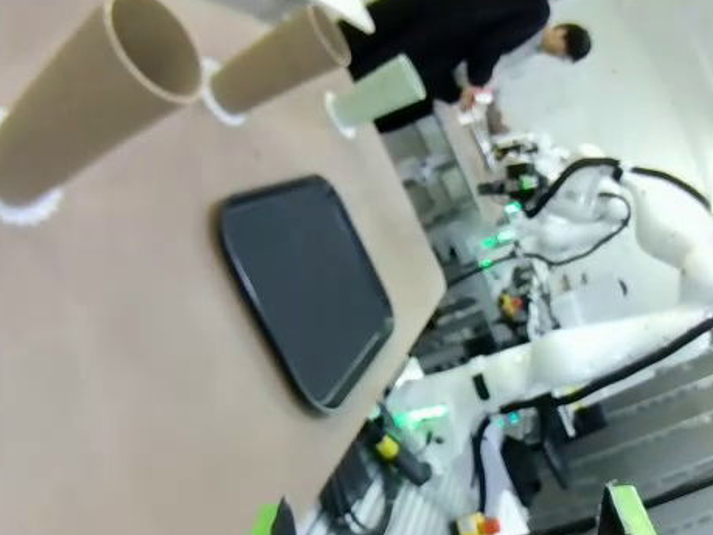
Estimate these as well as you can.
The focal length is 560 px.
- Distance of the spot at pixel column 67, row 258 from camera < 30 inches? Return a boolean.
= True
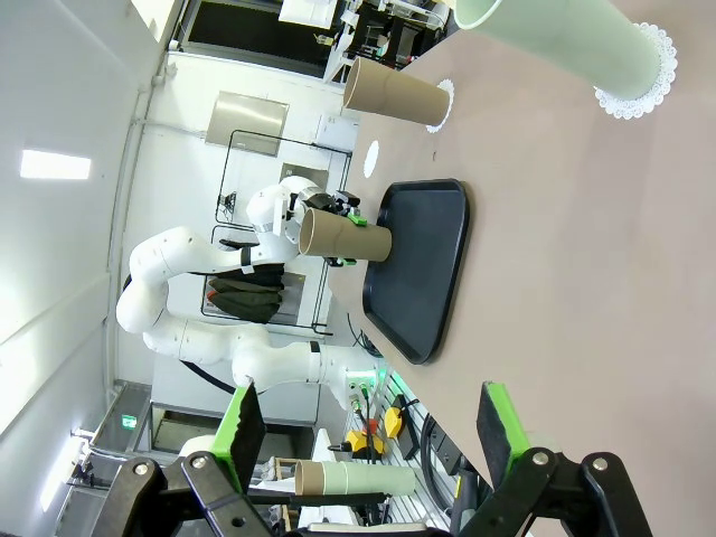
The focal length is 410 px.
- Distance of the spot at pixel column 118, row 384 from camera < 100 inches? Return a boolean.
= False
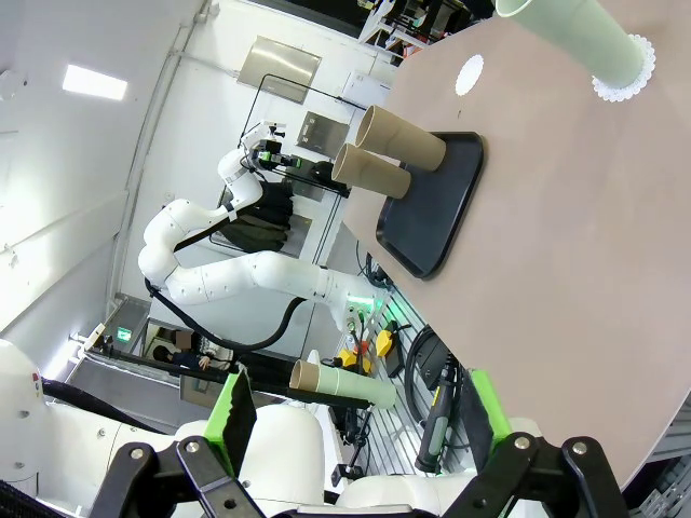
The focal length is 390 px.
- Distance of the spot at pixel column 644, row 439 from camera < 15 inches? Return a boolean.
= True
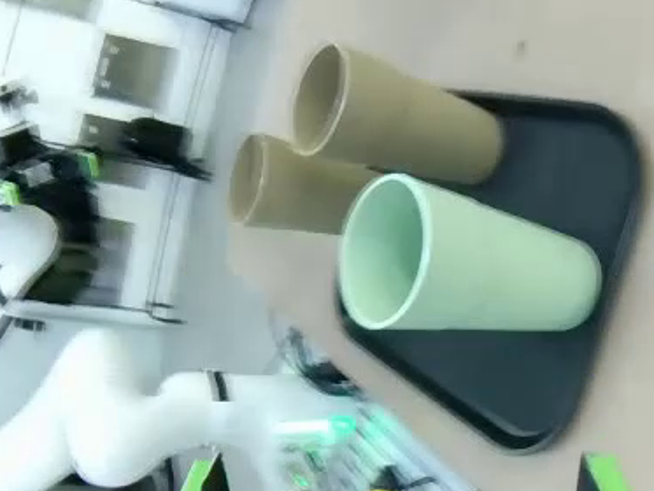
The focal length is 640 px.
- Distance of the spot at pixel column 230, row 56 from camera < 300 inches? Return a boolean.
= True
